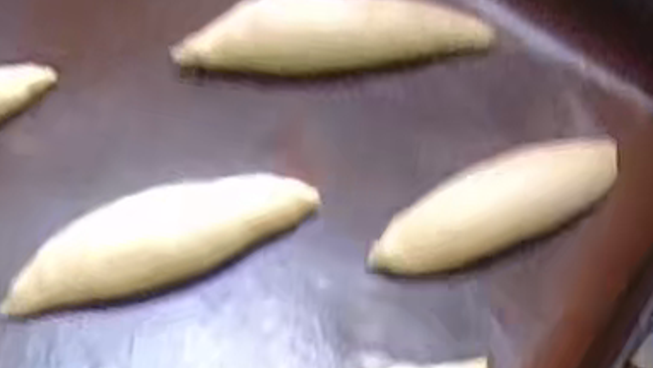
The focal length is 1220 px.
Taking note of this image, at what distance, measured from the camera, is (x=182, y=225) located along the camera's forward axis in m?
0.528

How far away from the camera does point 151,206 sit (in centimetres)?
52.7

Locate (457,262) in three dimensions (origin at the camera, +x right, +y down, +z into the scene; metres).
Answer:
(0.058, 0.035, 0.542)

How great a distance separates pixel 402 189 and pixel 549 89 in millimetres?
90

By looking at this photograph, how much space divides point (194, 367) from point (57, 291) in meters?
0.064

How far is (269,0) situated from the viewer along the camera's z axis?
55.7cm

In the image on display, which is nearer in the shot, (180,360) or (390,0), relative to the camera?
(180,360)

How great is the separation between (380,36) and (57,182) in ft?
0.523

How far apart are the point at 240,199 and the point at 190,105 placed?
2.31 inches

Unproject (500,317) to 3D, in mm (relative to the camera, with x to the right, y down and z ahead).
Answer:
(77, 59, 536)

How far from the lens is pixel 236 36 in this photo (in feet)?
1.840

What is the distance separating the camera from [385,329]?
0.542m

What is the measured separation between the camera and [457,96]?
586 mm

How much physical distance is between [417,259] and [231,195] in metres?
0.086

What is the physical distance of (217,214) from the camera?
53.2 cm

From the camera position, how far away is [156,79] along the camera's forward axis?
0.568 metres

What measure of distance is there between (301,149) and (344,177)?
0.93 inches

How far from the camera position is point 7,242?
54.5 centimetres

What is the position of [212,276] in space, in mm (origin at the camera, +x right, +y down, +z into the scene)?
(-49, 40, 536)

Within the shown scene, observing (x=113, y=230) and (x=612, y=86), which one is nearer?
(x=113, y=230)
